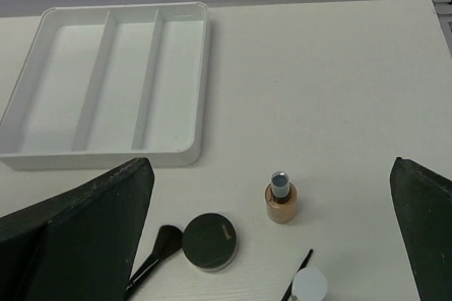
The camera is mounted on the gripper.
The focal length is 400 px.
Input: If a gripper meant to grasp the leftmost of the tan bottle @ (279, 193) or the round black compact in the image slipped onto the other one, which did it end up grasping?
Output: the tan bottle
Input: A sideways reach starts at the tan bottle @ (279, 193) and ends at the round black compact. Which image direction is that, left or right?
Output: left
